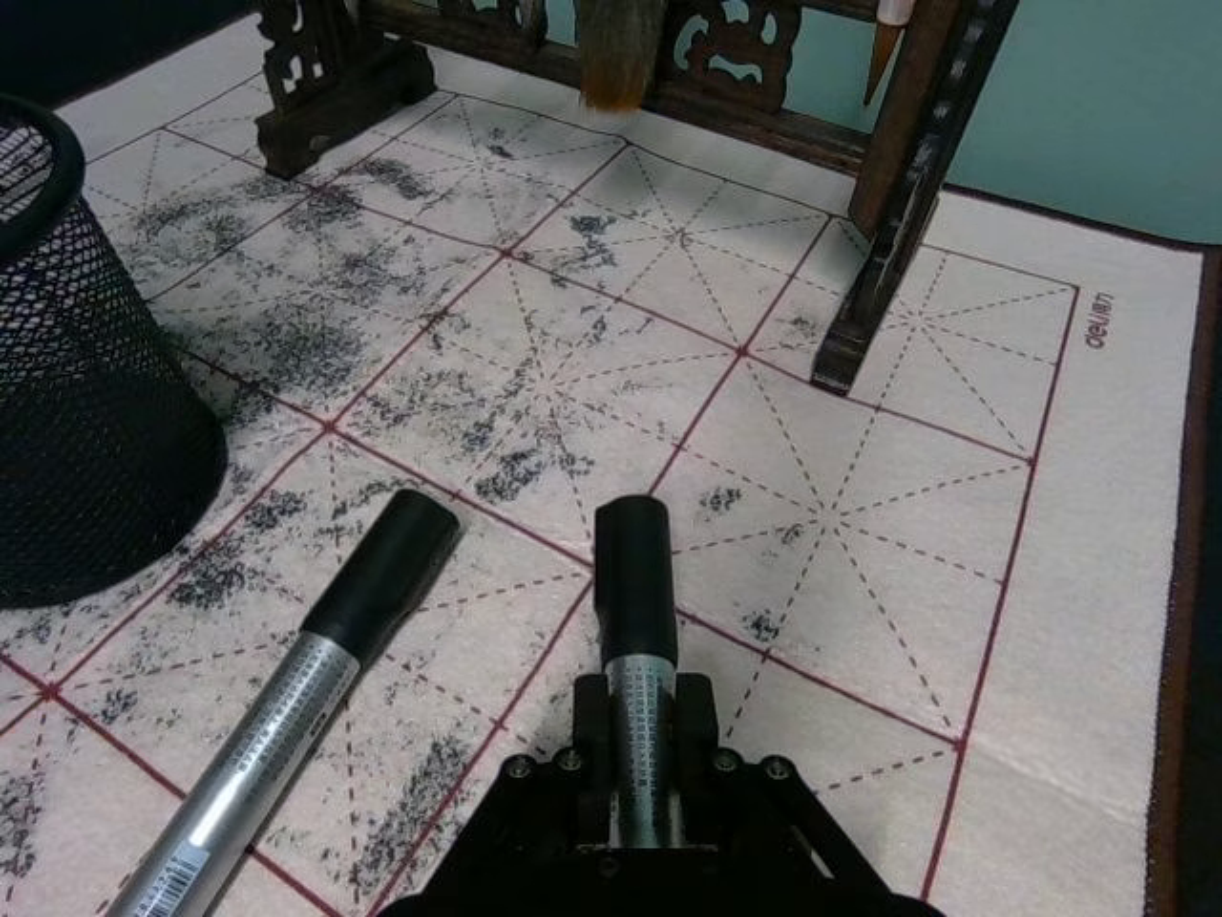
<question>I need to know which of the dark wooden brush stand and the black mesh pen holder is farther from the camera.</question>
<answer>dark wooden brush stand</answer>
